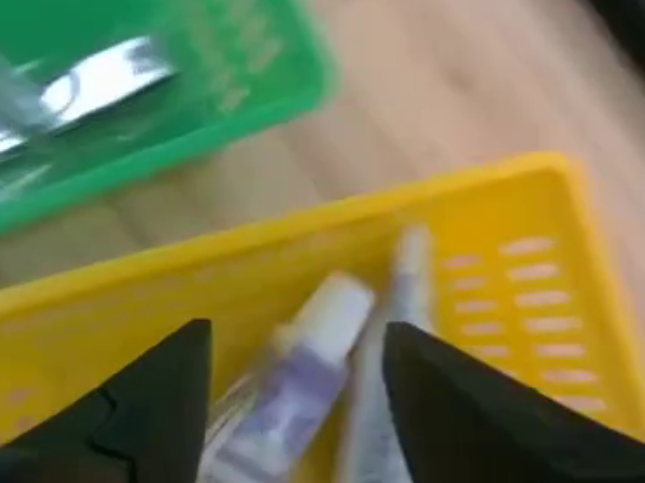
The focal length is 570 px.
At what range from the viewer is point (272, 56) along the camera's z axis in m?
0.13

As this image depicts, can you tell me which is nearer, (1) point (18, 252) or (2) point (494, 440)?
(2) point (494, 440)

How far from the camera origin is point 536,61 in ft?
0.71

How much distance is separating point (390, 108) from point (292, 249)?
3.41 inches

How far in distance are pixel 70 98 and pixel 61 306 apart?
67mm

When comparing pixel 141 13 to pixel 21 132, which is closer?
pixel 21 132

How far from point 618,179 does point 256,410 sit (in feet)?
0.52

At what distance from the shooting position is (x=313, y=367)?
148mm

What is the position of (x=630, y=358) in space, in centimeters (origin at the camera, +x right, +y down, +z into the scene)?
(7.0, 2.7, 13.8)

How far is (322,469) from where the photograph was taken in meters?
0.16

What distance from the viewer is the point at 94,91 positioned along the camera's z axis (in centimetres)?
14.8

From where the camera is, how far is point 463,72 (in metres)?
0.20

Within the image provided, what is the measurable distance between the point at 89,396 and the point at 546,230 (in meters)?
0.12

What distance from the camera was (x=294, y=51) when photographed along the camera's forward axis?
4.97 inches

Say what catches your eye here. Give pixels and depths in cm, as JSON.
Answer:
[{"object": "yellow basket", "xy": [225, 259], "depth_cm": 11.6}]

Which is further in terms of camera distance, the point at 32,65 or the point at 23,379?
the point at 32,65

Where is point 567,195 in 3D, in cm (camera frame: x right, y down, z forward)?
(5.7, -1.1, 13.9)

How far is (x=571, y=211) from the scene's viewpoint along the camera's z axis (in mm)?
140
